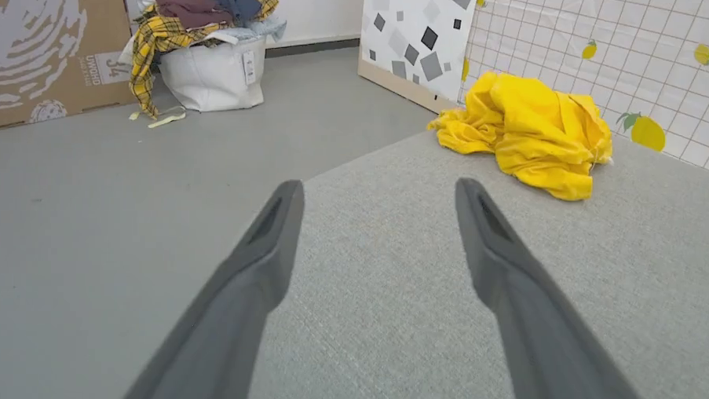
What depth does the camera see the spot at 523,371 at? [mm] 68 millimeters
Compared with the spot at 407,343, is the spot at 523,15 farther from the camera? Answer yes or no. Yes
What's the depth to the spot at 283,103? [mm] 1449 millimeters
